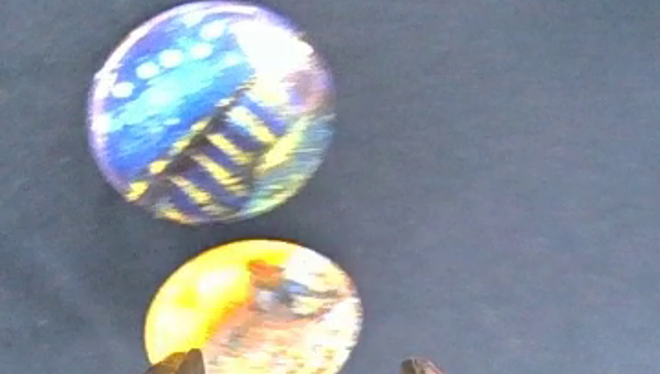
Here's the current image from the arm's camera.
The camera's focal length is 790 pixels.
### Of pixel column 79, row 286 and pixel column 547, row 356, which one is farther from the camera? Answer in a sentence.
Pixel column 547, row 356 sits farther back.

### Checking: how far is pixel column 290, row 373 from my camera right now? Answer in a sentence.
Its depth is about 17.2 centimetres.

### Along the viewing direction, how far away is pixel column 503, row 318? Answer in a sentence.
The depth is 18.4 centimetres.

